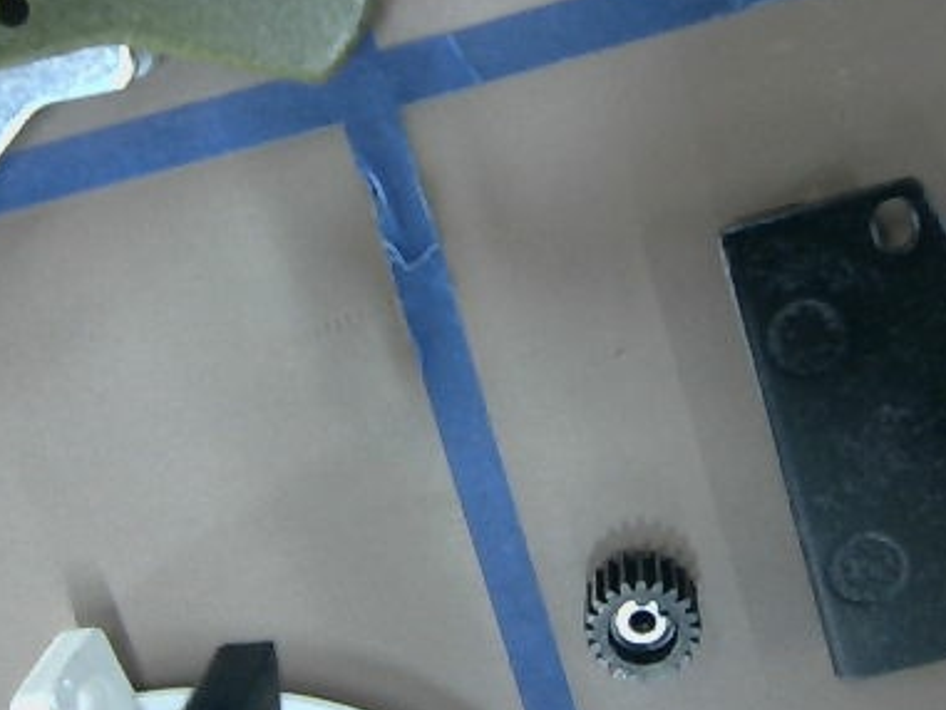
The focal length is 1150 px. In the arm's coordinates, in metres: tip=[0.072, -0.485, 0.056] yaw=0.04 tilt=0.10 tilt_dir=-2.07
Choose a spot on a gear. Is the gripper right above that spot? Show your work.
Gear: pixel (644, 621)
Spot straight below the gripper: (617, 488)
Offset right in the image ≈ 0.004 m
Offset up in the image ≈ -0.025 m
Image right, in the arm's axes = (cos(yaw), sin(yaw)) = (cos(0.04), sin(0.04)) = (0.999, 0.040)
Image up, in the arm's axes = (-sin(yaw), cos(yaw)) = (-0.040, 0.999)
Move = offset right × image right + offset up × image up = 0.004 × (0.999, 0.040) + (-0.025) × (-0.040, 0.999) = (0.005, -0.025) m
Goal = tip + move = (0.072, -0.485) + (0.005, -0.025) = (0.077, -0.510) m
Length of the move = √(0.005² + (-0.025)²) = 0.025 m
Lined up (within 0.02 m)? 0.025 ≥ 0.02, so no
